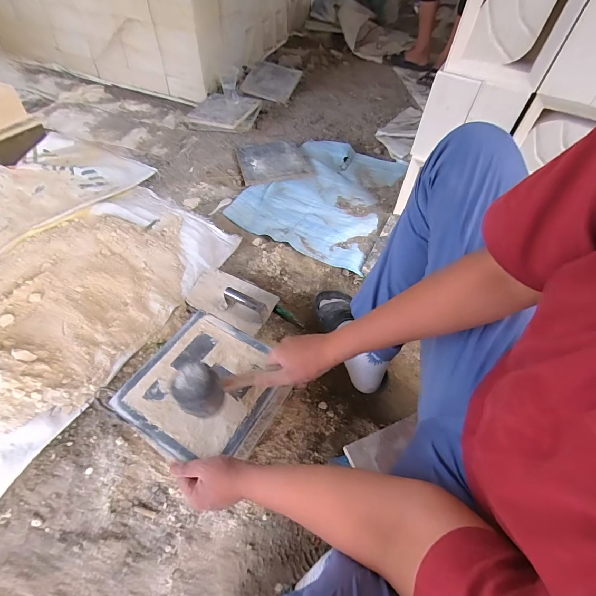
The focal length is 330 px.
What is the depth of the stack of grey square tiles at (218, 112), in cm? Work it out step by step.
Endpoints: (185, 121), (261, 101)
Physical span ~ 34.3 cm
Span in pixels = sqrt((261 - 185)**2 + (121 - 101)**2) = 79 px
Distance = focal length * physical span / span in pixels = 330 * 34.3 / 79 = 143.3 cm
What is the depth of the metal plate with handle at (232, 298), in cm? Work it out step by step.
Endpoints: (195, 282), (268, 317)
Physical span ~ 20.7 cm
Span in pixels = sqrt((268 - 195)**2 + (317 - 282)**2) = 81 px
Distance = focal length * physical span / span in pixels = 330 * 20.7 / 81 = 84.3 cm
